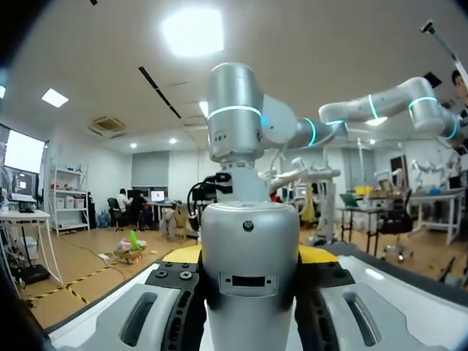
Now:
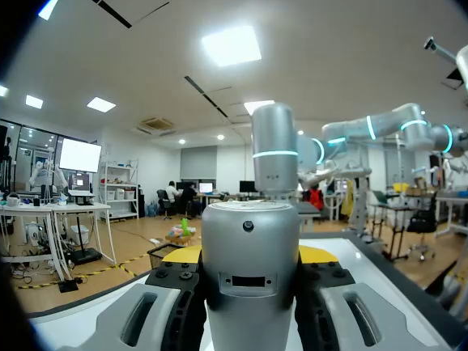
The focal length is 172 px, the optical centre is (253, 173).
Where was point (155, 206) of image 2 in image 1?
[106, 216]
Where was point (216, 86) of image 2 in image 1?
[171, 81]
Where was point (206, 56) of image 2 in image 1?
[164, 43]
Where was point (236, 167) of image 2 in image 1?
[188, 173]
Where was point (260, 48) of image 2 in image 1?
[224, 37]
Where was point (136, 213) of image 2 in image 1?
[87, 224]
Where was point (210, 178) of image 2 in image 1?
[161, 185]
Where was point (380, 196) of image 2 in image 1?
[349, 199]
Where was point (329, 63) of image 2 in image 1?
[296, 59]
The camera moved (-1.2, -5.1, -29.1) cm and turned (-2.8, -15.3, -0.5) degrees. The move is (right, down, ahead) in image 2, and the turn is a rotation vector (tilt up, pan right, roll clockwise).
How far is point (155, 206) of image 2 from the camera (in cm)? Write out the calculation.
Match in image 1: (106, 216)
Lens distortion: too large to triangulate
Depth by eye ≈ 471.2 cm
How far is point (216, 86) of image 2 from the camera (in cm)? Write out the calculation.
Match in image 1: (171, 81)
Lens distortion: too large to triangulate
Depth by eye ≈ 255.2 cm
